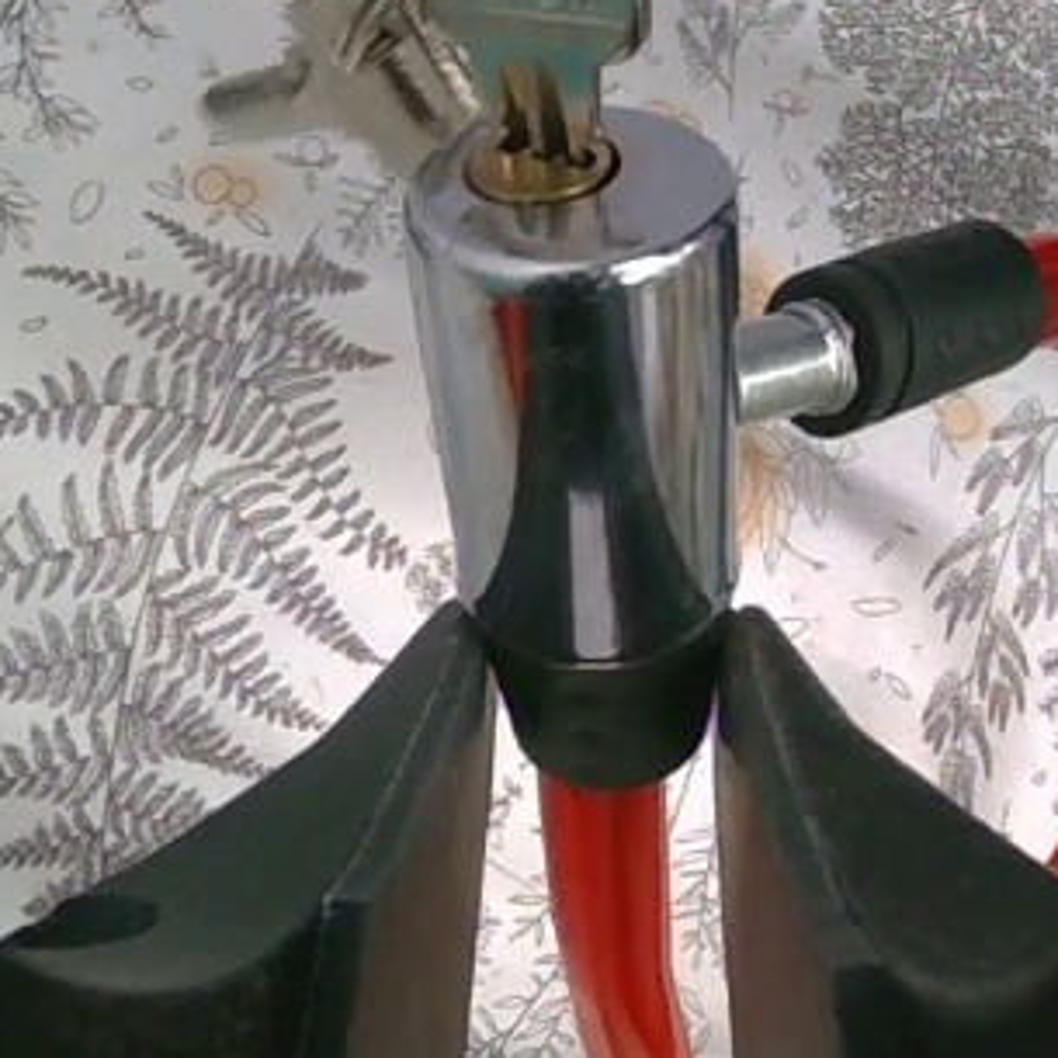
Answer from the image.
Query: Tell me the width of the chrome cylinder at 567,289 in the real world. [centimetres]
Result: 2.4 cm
